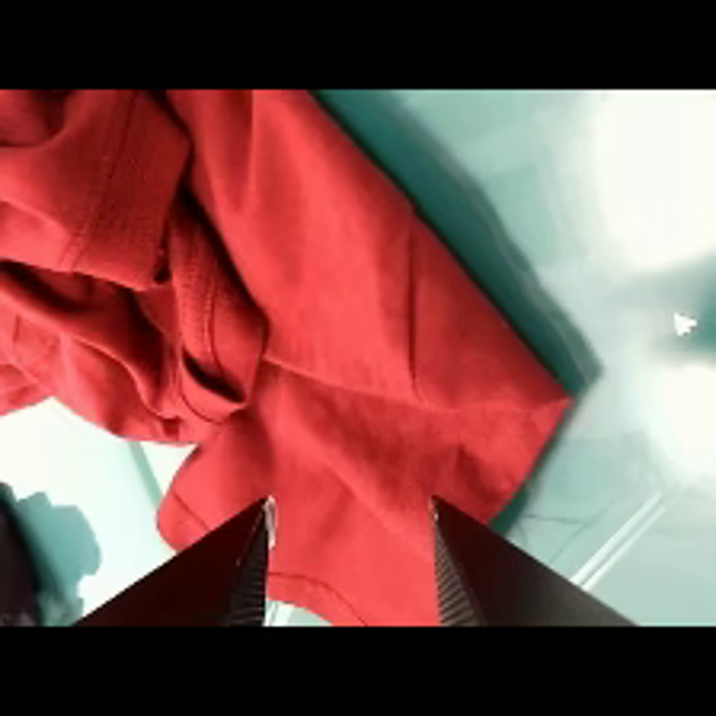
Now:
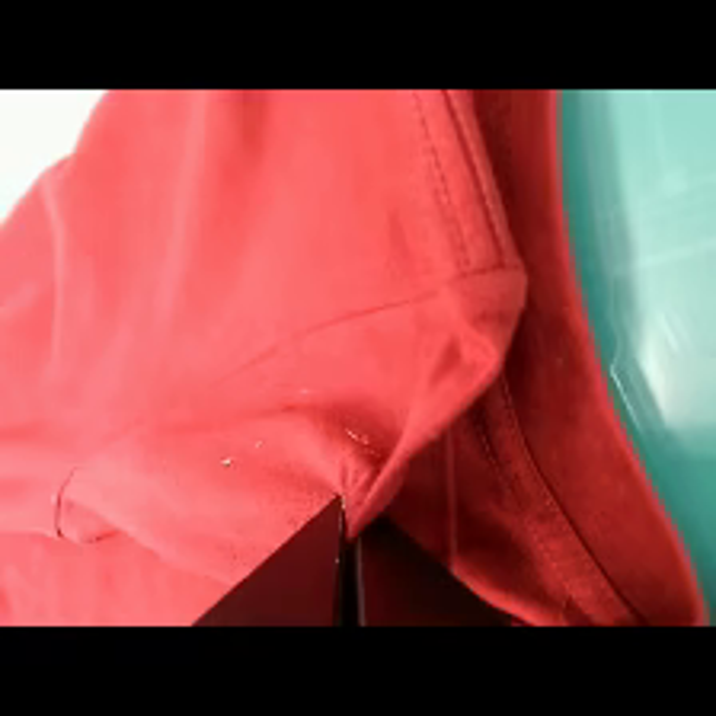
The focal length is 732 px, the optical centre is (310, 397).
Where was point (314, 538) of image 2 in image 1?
on the gripper
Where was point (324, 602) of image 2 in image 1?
on the gripper
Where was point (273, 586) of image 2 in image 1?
on the gripper
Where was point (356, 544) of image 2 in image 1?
on the gripper
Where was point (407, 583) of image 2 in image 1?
on the gripper
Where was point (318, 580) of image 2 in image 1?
on the gripper
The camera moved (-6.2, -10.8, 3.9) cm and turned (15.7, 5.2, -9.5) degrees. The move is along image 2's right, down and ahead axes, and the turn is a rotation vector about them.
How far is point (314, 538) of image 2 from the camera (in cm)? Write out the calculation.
In image 1: it moves with the camera, so can't triangulate
Depth by eye ≈ 14.0 cm
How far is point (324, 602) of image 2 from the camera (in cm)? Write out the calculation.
In image 1: it moves with the camera, so can't triangulate
Depth by eye ≈ 11.4 cm
